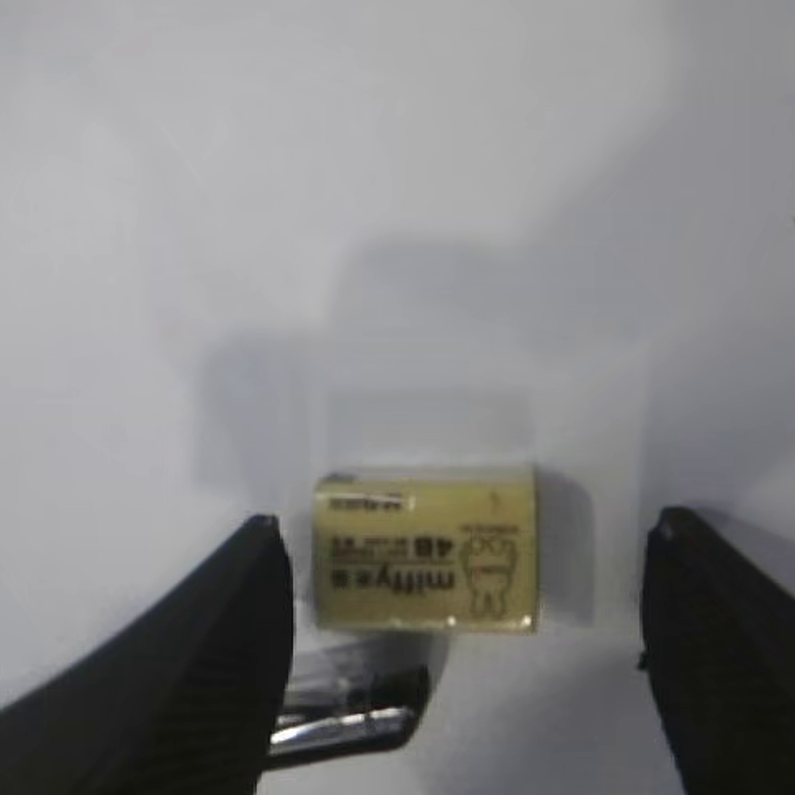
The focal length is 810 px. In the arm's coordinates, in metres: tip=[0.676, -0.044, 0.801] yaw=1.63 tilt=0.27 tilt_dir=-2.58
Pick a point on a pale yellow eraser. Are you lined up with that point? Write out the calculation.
Pale yellow eraser: pixel (423, 550)
Where the gripper would land: (465, 536)
Offset right in the image ≈ -0.005 m
Offset up in the image ≈ 0.001 m
Image right, in the arm's axes = (cos(yaw), sin(yaw)) = (cos(1.63), sin(1.63)) = (-0.059, 0.998)
Image up, in the arm's axes = (-sin(yaw), cos(yaw)) = (-0.998, -0.059)
Move = offset right × image right + offset up × image up = -0.005 × (-0.059, 0.998) + 0.001 × (-0.998, -0.059) = (-0.001, -0.005) m
Target = tip + move = (0.676, -0.044) + (-0.001, -0.005) = (0.675, -0.049) m
Distance to move = √((-0.001)² + (-0.005)²) = 0.005 m
Lined up (within 0.02 m)? 0.005 < 0.02, so yes
